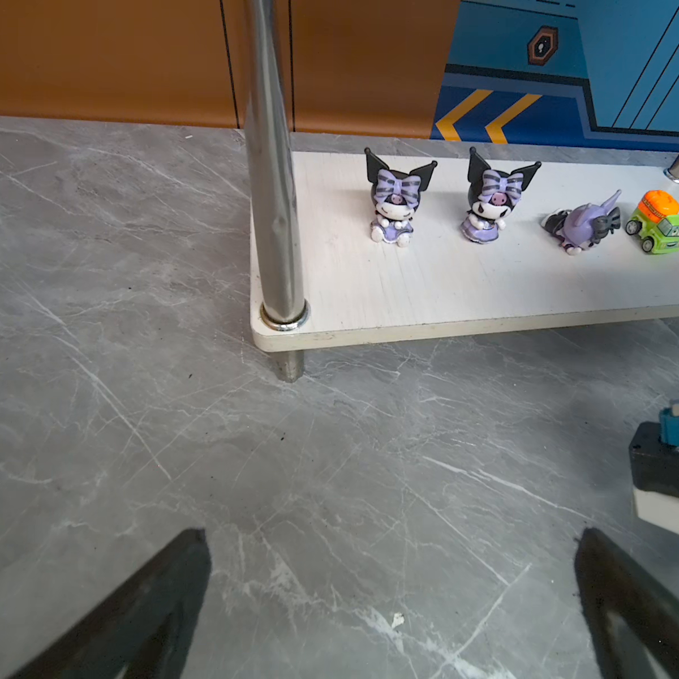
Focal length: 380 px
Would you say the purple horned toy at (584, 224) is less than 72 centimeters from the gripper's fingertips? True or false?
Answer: True
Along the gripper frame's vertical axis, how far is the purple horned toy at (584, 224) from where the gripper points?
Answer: Up 2.3 centimeters
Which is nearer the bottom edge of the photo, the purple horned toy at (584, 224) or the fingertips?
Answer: The fingertips
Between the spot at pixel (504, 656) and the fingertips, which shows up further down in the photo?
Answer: The spot at pixel (504, 656)
